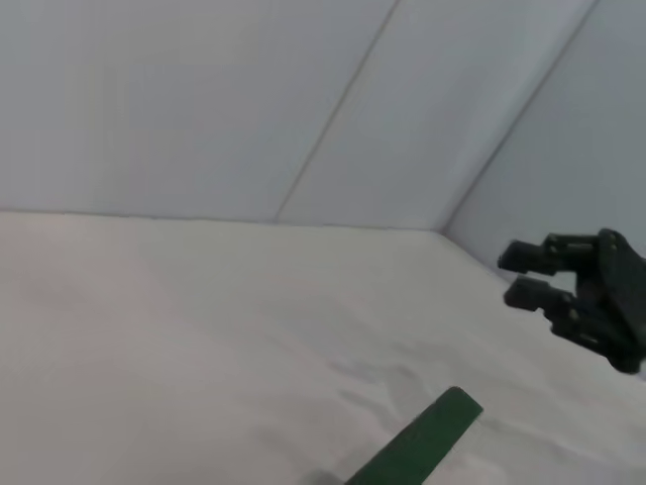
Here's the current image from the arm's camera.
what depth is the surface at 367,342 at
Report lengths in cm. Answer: approximately 45.7 cm
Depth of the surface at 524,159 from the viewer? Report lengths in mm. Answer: approximately 807 mm
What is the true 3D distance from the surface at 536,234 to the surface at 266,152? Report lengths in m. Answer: approximately 0.447 m
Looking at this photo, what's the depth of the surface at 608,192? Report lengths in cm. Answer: approximately 74.6 cm
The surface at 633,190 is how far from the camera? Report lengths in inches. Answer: approximately 28.8 in
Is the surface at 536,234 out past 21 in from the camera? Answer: yep
